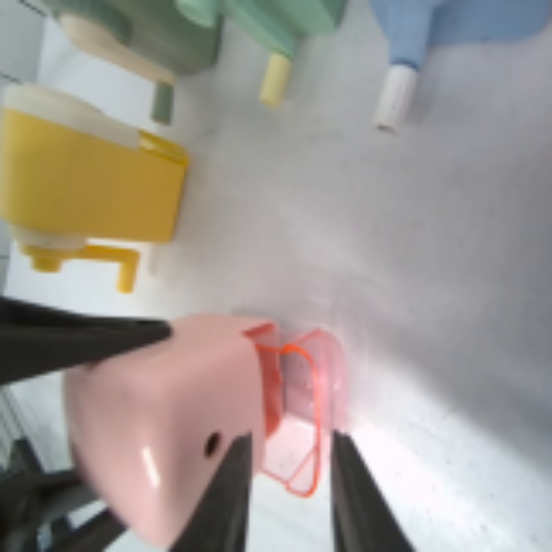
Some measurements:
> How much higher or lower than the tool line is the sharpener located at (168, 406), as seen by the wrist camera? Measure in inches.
0.6 inches up
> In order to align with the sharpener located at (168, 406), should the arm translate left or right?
left
